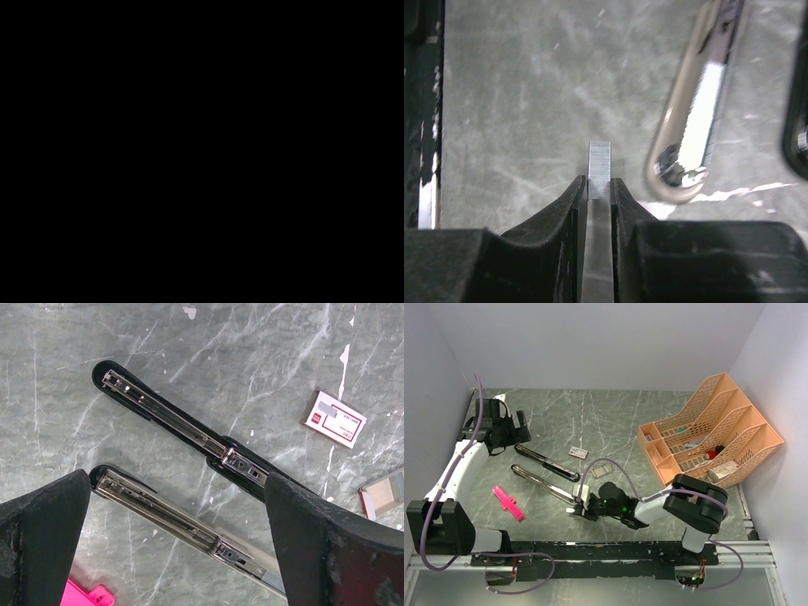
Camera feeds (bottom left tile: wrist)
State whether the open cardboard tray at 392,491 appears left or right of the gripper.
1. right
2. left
1.
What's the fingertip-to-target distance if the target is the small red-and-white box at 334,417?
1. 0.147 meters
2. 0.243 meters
2.
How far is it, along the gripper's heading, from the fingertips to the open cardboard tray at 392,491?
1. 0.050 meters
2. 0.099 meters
2.
